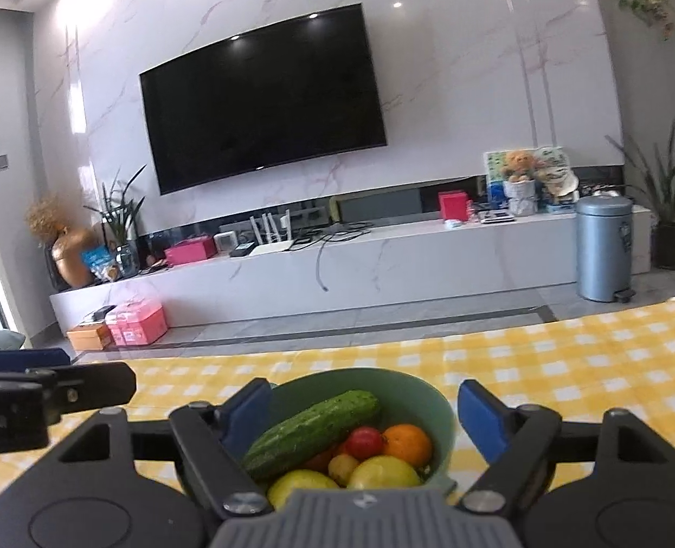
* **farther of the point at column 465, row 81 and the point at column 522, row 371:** The point at column 465, row 81.
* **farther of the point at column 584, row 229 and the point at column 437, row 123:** The point at column 437, row 123.
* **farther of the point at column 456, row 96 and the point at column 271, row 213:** The point at column 271, row 213.
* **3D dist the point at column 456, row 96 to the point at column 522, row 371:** 1.59 metres.
